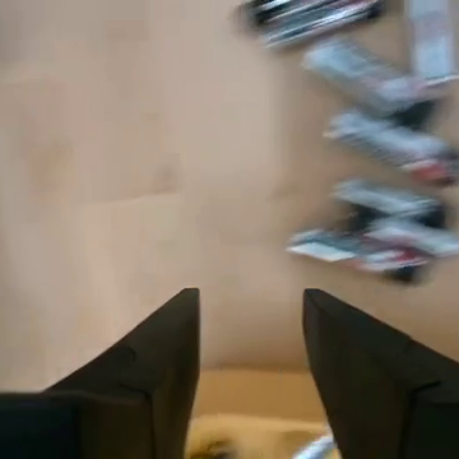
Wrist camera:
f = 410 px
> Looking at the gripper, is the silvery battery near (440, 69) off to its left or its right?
right
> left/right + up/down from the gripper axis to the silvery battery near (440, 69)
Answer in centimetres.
right: 6.6 centimetres, up: 6.1 centimetres
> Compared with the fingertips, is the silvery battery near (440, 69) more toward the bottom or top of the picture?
top
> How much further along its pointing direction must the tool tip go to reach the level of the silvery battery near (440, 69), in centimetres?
6.0 centimetres
